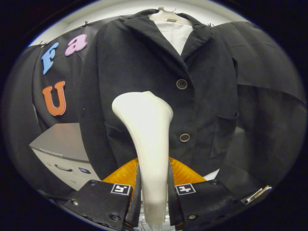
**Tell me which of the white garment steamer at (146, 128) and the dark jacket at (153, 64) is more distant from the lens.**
the dark jacket

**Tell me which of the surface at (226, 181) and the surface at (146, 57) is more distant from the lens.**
the surface at (226, 181)

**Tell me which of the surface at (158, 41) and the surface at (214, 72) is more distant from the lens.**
the surface at (214, 72)

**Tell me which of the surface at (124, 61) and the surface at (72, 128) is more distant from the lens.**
the surface at (72, 128)

